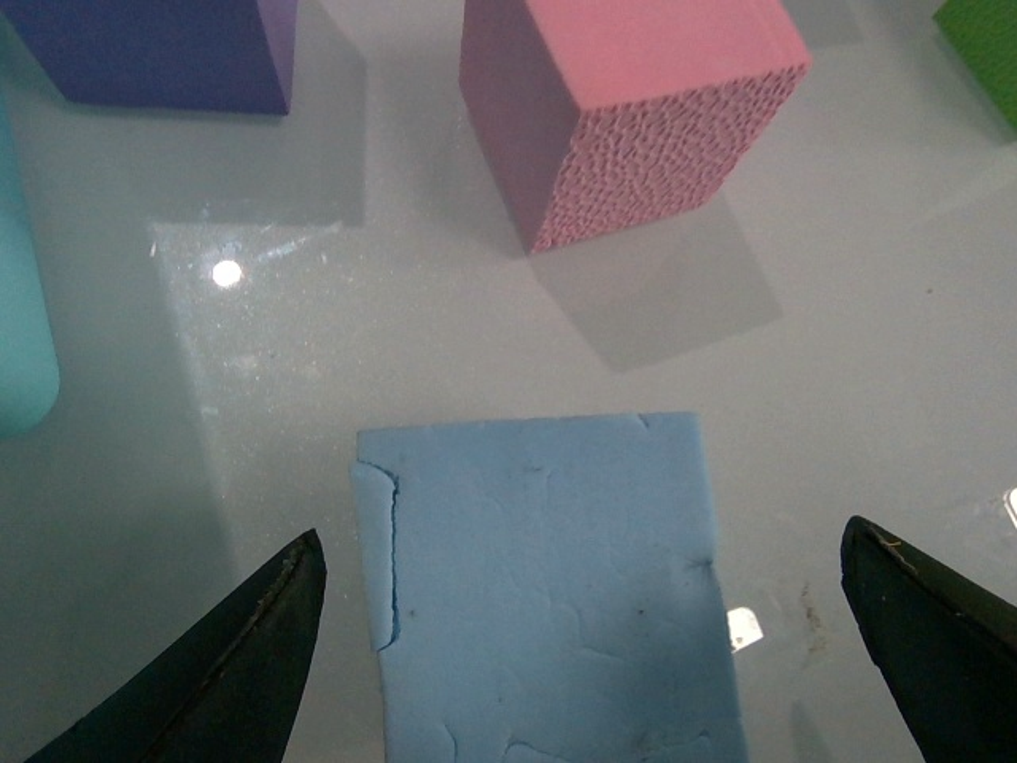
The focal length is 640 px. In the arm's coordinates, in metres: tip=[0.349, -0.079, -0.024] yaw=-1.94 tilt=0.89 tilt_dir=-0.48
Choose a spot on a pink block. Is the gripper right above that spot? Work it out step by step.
Pink block: pixel (660, 151)
Spot straight below the gripper: (563, 523)
Error right in the picture: about 0.029 m
Error up in the picture: about 0.092 m
Picture right, in the arm's axes = (cos(yaw), sin(yaw)) = (cos(-1.94), sin(-1.94)) = (-0.361, -0.933)
Picture up, in the arm's axes = (-sin(yaw), cos(yaw)) = (0.933, -0.361)
Move = error right * picture right + error up * picture up = 0.029 * (-0.361, -0.933) + 0.092 * (0.933, -0.361) = (0.075, -0.060) m
New position = tip + move = (0.349, -0.079) + (0.075, -0.060) = (0.424, -0.139) m
Distance to move = sqrt(0.075^2 + (-0.060)^2) = 0.096 m
Lined up (within 0.02 m)? 0.096 >= 0.02, so no
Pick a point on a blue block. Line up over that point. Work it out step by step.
Blue block: pixel (549, 590)
Spot straight below the gripper: (563, 523)
Error right in the picture: about -0.002 m
Error up in the picture: about -0.011 m
Picture right, in the arm's axes = (cos(yaw), sin(yaw)) = (cos(-1.94), sin(-1.94)) = (-0.361, -0.933)
Picture up, in the arm's axes = (-sin(yaw), cos(yaw)) = (0.933, -0.361)
Move = error right * picture right + error up * picture up = -0.002 * (-0.361, -0.933) + (-0.011) * (0.933, -0.361) = (-0.010, 0.006) m
New position = tip + move = (0.349, -0.079) + (-0.010, 0.006) = (0.339, -0.073) m
Distance to move = sqrt((-0.010)^2 + 0.006^2) = 0.012 m
Already lined up (within 0.02 m)? 0.012 < 0.02, so yes
